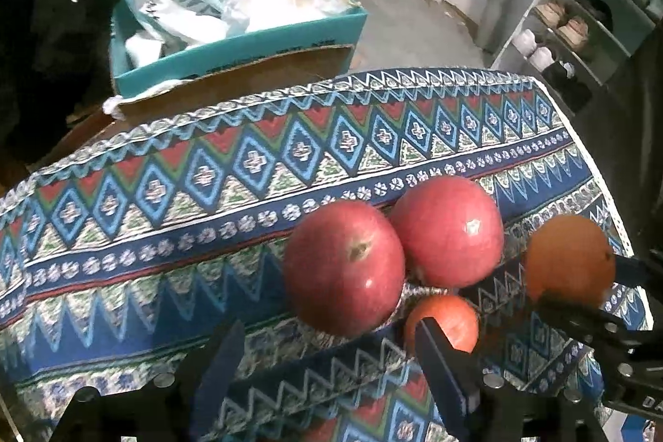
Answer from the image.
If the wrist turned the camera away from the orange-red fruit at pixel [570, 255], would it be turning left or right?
left

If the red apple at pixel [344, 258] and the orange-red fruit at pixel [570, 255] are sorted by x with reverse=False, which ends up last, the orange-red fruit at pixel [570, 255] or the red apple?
the orange-red fruit

